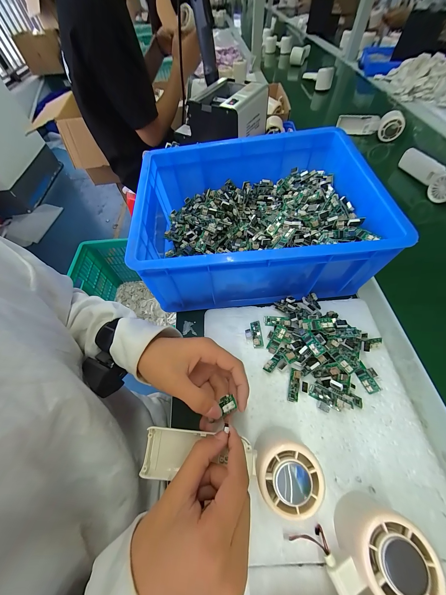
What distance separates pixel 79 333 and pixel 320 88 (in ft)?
3.770

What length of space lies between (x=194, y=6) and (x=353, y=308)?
62.4cm

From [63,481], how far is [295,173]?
0.533m

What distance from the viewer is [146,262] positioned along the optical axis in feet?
0.794

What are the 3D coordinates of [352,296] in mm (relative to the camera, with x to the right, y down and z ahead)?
(209, -2, 335)

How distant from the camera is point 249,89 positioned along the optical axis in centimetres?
41.4

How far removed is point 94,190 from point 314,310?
200.9 cm

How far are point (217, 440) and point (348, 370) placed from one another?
0.536 ft

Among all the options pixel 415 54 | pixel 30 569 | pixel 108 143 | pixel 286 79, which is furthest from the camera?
pixel 286 79

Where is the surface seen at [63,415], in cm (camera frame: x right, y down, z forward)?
(-14.5, 10.8, 18.9)

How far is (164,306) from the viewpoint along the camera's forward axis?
0.334 metres

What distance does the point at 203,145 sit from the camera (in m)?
0.352

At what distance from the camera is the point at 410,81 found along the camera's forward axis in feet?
2.317

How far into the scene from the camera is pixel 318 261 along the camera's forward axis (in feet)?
0.830

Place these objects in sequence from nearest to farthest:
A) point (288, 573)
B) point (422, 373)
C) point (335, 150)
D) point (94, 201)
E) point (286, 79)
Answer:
point (288, 573) → point (422, 373) → point (335, 150) → point (286, 79) → point (94, 201)

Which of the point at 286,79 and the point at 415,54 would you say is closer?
the point at 415,54

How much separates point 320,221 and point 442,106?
29.62 inches

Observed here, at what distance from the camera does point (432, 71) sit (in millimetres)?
664

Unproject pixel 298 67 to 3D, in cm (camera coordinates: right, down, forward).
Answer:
(34.8, -106.6, 96.1)

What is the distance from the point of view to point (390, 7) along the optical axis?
0.997 meters

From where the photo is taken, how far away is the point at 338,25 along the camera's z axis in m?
1.333

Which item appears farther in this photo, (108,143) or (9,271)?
(108,143)

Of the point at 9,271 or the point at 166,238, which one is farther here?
the point at 166,238
